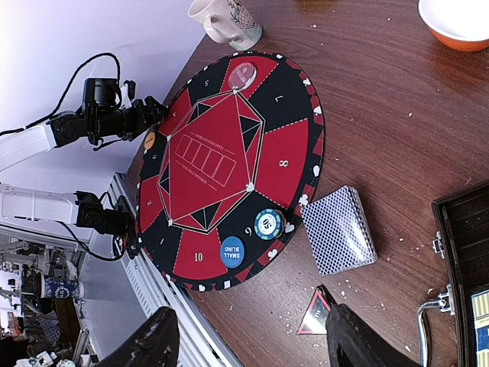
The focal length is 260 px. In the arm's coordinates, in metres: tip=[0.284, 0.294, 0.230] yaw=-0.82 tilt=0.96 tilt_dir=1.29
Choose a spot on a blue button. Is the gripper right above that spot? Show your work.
Blue button: at (233, 246)
Going straight down, the gripper lands at: (368, 285)
Error right in the image ≈ -0.191 m
Error up in the image ≈ 0.067 m
Image right, in the arm's axes = (cos(yaw), sin(yaw)) = (cos(-0.82), sin(-0.82)) = (0.682, -0.731)
Image up, in the arm's axes = (-sin(yaw), cos(yaw)) = (0.731, 0.682)
Move = error right × image right + error up × image up = -0.191 × (0.682, -0.731) + 0.067 × (0.731, 0.682) = (-0.081, 0.185) m
Goal = tip + move = (0.284, 0.294) + (-0.081, 0.185) = (0.203, 0.479) m
Distance to move = √((-0.081)² + 0.185²) = 0.202 m
Lined up (within 0.02 m)? 0.202 ≥ 0.02, so no
